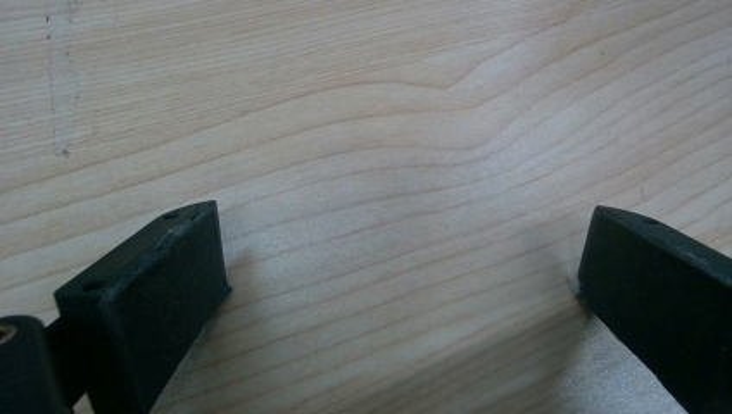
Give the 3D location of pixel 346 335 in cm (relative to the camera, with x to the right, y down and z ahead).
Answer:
(-0.5, 3.2, 9.3)

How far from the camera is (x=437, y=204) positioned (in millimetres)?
108

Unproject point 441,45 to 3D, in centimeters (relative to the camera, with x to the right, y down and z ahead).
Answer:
(2.7, -5.8, 13.4)

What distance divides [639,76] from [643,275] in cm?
9.3

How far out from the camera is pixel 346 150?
0.115 metres

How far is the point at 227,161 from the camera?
0.113 meters

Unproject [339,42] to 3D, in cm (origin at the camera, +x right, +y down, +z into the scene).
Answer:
(-1.0, -5.9, 13.4)

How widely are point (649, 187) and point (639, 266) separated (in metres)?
0.054

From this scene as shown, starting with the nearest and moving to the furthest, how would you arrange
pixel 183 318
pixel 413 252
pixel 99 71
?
pixel 183 318 < pixel 413 252 < pixel 99 71

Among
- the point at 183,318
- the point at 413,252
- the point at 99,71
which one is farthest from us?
the point at 99,71

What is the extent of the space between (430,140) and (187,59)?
0.293ft

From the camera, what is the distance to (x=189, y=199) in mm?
108

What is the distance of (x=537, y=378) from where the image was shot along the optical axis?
89 mm

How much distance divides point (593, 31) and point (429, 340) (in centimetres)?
12.8

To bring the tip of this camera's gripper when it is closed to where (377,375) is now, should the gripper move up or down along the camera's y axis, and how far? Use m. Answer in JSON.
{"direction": "down", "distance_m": 0.032}

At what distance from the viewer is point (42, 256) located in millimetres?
100

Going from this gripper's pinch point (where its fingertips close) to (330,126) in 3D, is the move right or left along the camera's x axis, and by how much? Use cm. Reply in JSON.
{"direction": "left", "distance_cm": 2.1}

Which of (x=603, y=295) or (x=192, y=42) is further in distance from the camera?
(x=192, y=42)

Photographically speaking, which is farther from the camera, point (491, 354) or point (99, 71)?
point (99, 71)

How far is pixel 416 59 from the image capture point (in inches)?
5.16

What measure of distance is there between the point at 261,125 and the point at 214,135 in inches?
0.58

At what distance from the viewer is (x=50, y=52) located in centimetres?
13.1

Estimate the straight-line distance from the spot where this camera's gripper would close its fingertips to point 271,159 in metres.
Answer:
0.044

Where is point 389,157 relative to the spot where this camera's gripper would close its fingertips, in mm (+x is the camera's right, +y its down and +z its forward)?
(-3, -23, 1)

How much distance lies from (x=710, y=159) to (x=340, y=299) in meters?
0.121

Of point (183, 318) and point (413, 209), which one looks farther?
point (413, 209)

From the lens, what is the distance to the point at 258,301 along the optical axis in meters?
0.096
